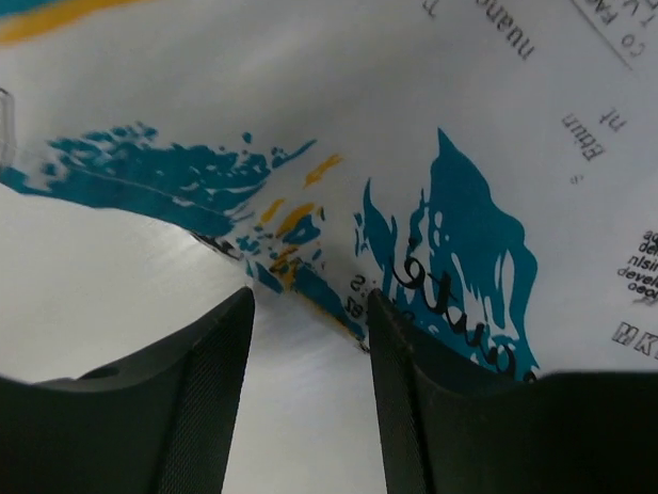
Q1. Find the depth of the surface at (311, 144).
A1. 5.1 inches

Q2. What's the distance from my viewpoint to the shorts seen at (336, 298)?
A2. 5.9 inches

Q3. How far into the scene is the surface at (30, 105), counting from the camera?
A3. 5.0 inches

Q4. the surface at (244, 307) further than 2 inches from cam
(yes/no)
A4. Yes

Q5. Does the surface at (383, 69) appear deeper in the image than the surface at (211, 379)? (yes/no)
A5. Yes

